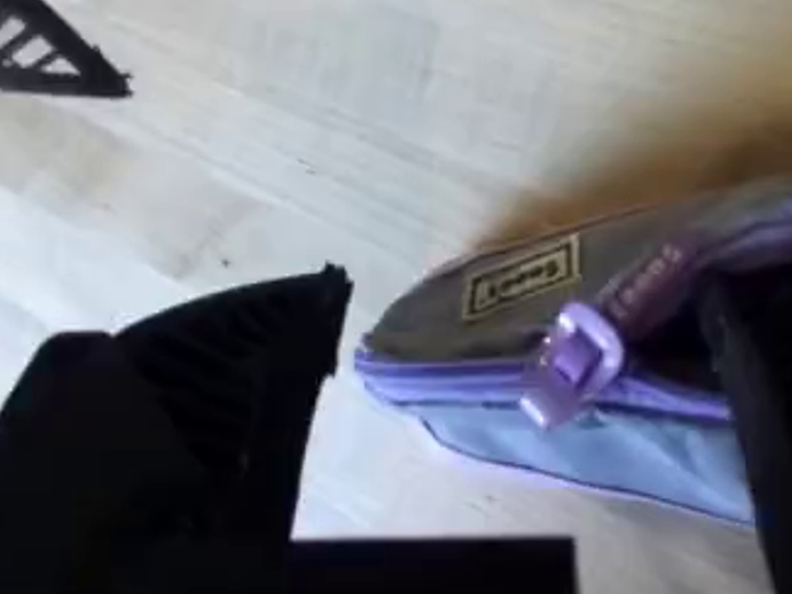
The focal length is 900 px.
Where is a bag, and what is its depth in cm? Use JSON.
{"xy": [541, 367], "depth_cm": 20.8}
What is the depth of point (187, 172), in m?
0.38
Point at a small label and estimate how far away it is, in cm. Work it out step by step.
Pixel: (546, 270)
Endpoints: (462, 300), (578, 256)
Size in the image = √((578 − 462)² + (300 − 256)²) = 124 px
True size ≈ 3.8 cm
Depth = focal length × true size ÷ size in the image = 900 × 3.8 ÷ 124 = 27.6 cm
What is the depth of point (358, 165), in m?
0.35
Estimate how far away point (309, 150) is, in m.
0.36
